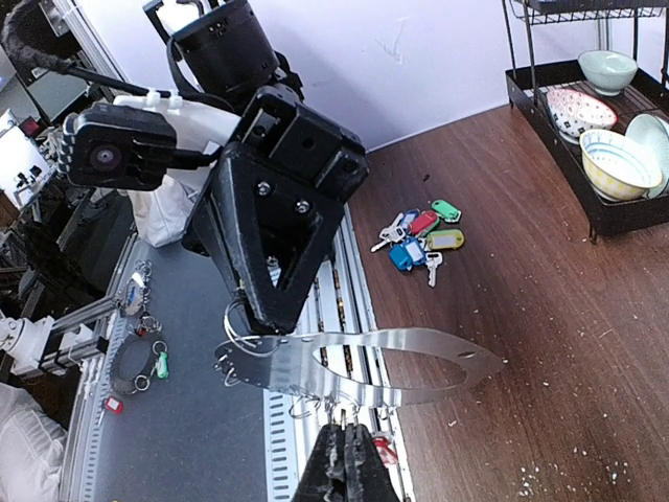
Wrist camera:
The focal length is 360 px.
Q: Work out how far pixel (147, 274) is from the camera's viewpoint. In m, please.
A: 0.682 m or so.
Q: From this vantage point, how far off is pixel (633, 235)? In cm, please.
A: Roughly 34.5 cm.
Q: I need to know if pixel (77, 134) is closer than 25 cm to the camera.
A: yep
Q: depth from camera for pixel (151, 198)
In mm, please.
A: The depth is 656 mm.
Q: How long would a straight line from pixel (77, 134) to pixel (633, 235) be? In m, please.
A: Just about 0.538 m.
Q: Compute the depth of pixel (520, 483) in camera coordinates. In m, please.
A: Close to 0.243 m.
